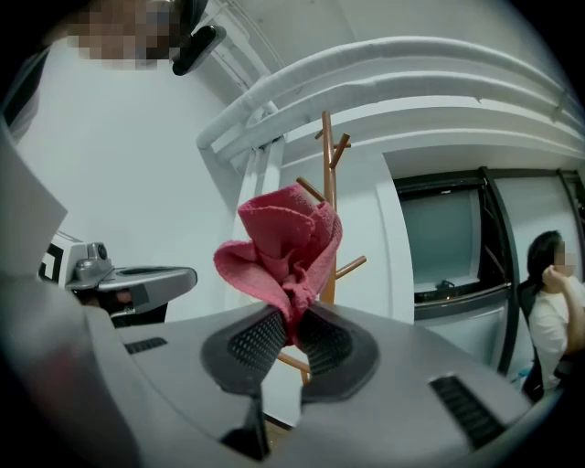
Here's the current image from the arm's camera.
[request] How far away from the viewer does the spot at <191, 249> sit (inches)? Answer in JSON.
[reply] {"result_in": 23.1}
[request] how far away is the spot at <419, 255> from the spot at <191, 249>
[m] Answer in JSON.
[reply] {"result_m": 1.221}
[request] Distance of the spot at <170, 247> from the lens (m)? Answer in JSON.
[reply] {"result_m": 0.511}
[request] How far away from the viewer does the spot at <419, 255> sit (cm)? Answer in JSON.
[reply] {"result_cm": 62.4}
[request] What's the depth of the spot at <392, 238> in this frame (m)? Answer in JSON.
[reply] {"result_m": 0.473}
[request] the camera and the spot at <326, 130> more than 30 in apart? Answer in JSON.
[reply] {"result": false}
